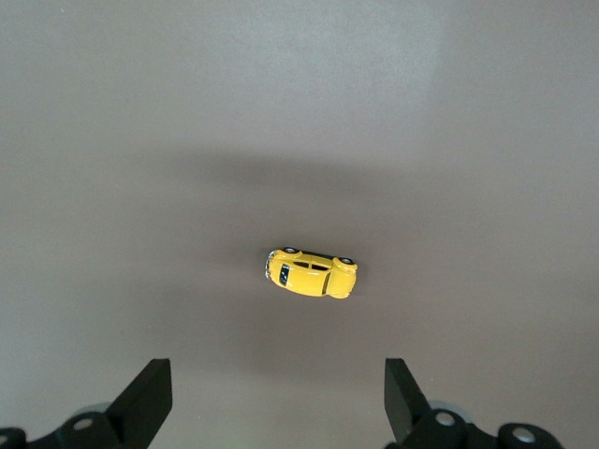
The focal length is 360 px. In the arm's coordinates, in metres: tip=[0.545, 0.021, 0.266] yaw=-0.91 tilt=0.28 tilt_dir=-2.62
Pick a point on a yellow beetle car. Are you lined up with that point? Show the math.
Yellow beetle car: at (309, 273)
Where the gripper would land: (301, 196)
Error right in the image ≈ 0.009 m
Error up in the image ≈ -0.080 m
Image right, in the arm's axes = (cos(yaw), sin(yaw)) = (cos(-0.91), sin(-0.91)) = (0.614, -0.790)
Image up, in the arm's axes = (-sin(yaw), cos(yaw)) = (0.790, 0.614)
Move = error right × image right + error up × image up = 0.009 × (0.614, -0.790) + (-0.080) × (0.790, 0.614) = (-0.058, -0.056) m
Target = tip + move = (0.545, 0.021) + (-0.058, -0.056) = (0.487, -0.035) m
Distance to move = √((-0.058)² + (-0.056)²) = 0.081 m
Lined up (within 0.02 m)? 0.081 ≥ 0.02, so no
